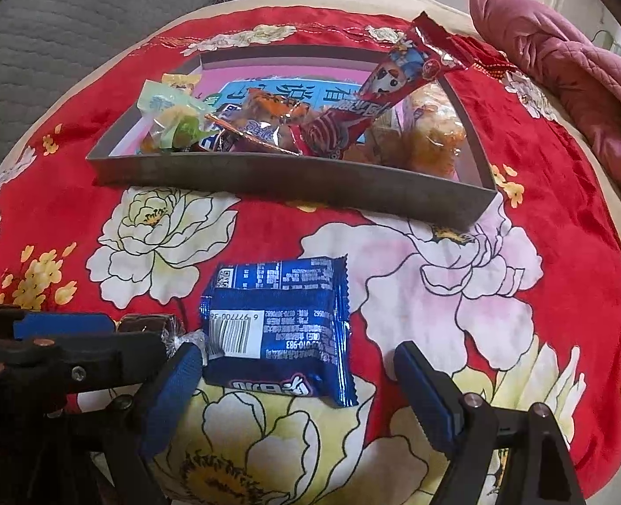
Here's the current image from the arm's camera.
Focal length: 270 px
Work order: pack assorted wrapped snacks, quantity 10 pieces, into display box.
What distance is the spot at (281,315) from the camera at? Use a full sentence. Along the camera's viewing axis, the spot at (281,315) is 10.7cm out.
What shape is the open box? The open box is rectangular with low sides.
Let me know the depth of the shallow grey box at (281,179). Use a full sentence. The z-distance from the camera to the shallow grey box at (281,179) is 15.4cm.
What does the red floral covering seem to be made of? It seems to be made of fabric.
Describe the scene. A shallow grey box of wrapped snacks sits on a red cloth printed with large pale flowers. A blue packet with a barcode lies in front of it, near the dark jaws of a gripper. Pink fabric is bunched up at the upper right.
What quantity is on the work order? 10 pieces
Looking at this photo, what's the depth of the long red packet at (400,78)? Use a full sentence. The distance between the camera and the long red packet at (400,78) comes out to 10.9cm.
